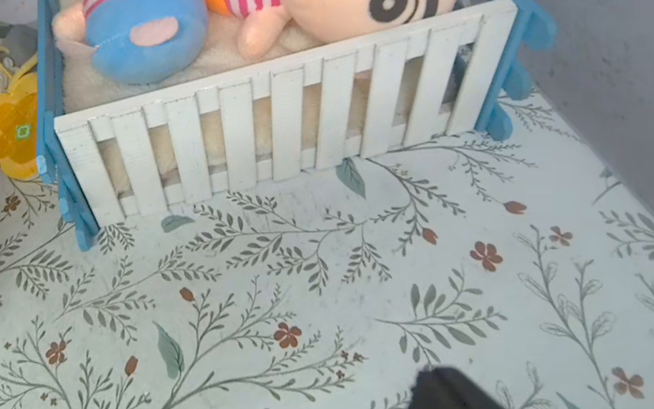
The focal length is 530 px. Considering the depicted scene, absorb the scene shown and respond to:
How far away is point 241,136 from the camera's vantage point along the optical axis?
0.33m

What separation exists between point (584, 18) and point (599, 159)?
99mm

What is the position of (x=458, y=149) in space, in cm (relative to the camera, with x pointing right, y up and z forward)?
(8.4, 3.8, 40.5)

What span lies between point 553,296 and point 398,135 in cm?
11.9

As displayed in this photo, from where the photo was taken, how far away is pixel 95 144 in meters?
0.28

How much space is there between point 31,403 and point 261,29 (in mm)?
254

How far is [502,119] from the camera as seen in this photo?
1.288 feet

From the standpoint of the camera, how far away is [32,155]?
0.36 metres

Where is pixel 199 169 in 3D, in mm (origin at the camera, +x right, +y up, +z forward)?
(-82, 20, 338)

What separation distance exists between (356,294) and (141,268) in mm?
134

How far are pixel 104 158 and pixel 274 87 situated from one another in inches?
4.34

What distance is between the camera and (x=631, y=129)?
0.43 metres

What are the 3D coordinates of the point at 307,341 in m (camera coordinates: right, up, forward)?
(-0.015, -0.070, 0.330)

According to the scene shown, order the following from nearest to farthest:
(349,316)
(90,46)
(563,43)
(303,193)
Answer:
(90,46), (349,316), (303,193), (563,43)

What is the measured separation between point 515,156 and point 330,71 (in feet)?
0.50

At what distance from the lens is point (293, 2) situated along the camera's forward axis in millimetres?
326

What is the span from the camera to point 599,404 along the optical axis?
1.094 feet

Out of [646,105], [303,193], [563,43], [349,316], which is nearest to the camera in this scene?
[349,316]

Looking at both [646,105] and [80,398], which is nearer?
[80,398]

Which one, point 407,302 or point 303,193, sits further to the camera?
point 303,193

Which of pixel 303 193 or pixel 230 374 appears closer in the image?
pixel 230 374

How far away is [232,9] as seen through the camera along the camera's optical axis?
0.35 meters

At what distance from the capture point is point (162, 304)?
0.33 metres
